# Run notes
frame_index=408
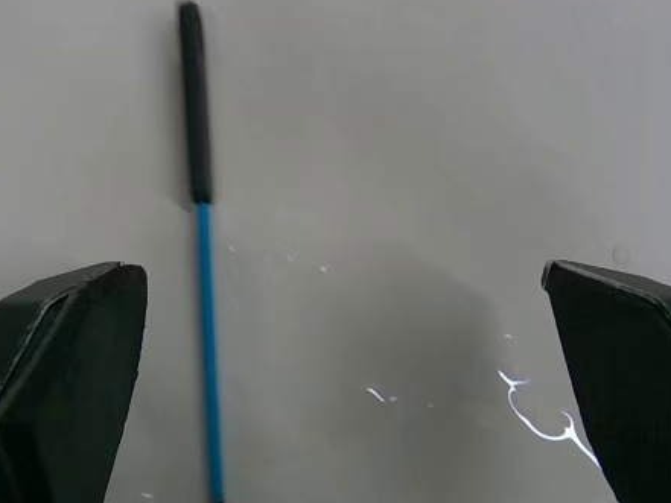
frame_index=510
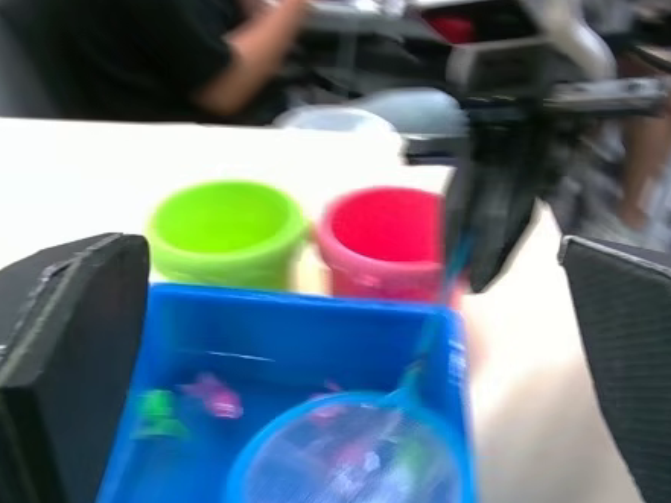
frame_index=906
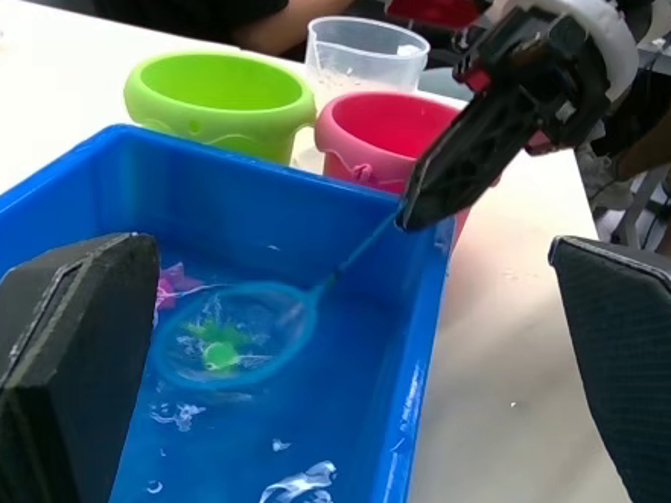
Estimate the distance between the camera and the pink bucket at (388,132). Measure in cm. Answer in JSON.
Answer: {"value_cm": 39.7}
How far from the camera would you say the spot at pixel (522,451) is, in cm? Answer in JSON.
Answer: {"value_cm": 26.8}
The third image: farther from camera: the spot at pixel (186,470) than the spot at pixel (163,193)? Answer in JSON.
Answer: {"value": false}
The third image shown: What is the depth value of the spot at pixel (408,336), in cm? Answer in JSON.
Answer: {"value_cm": 20.3}
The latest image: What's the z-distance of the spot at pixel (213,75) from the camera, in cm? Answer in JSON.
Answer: {"value_cm": 40.8}
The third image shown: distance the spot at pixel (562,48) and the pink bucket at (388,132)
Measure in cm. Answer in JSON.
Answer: {"value_cm": 18.5}
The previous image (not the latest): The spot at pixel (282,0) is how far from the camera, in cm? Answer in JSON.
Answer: {"value_cm": 94.4}
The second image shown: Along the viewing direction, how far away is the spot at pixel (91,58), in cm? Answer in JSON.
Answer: {"value_cm": 90.9}
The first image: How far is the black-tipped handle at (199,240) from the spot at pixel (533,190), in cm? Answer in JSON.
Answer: {"value_cm": 6.2}
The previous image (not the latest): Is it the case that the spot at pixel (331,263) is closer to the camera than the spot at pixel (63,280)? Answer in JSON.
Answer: {"value": false}
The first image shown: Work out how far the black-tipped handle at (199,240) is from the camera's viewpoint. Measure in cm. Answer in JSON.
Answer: {"value_cm": 10.7}
